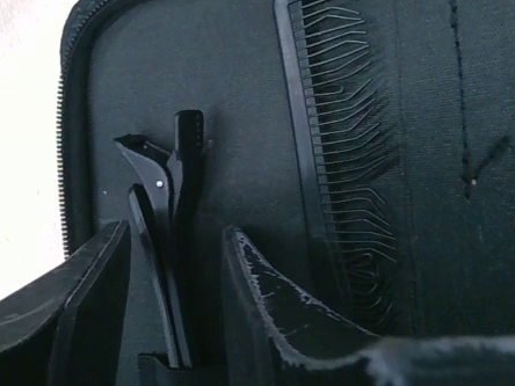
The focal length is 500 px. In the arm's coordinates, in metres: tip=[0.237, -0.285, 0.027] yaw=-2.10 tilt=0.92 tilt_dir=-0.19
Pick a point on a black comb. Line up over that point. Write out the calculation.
Black comb: at (346, 150)
Spot straight below the gripper: (176, 235)
Offset right in the picture ≈ 0.048 m
Offset up in the picture ≈ 0.026 m
Picture right, in the arm's axes = (cos(yaw), sin(yaw)) = (cos(-2.10), sin(-2.10)) = (-0.505, -0.863)
Picture up, in the arm's axes = (-sin(yaw), cos(yaw)) = (0.863, -0.505)
Move = offset right × picture right + offset up × picture up = 0.048 × (-0.505, -0.863) + 0.026 × (0.863, -0.505) = (-0.002, -0.055) m
New position = tip + move = (0.237, -0.285) + (-0.002, -0.055) = (0.235, -0.340) m
Distance to move = √((-0.002)² + (-0.055)²) = 0.055 m
Lined up to begin with (within 0.02 m)? 0.055 ≥ 0.02, so no
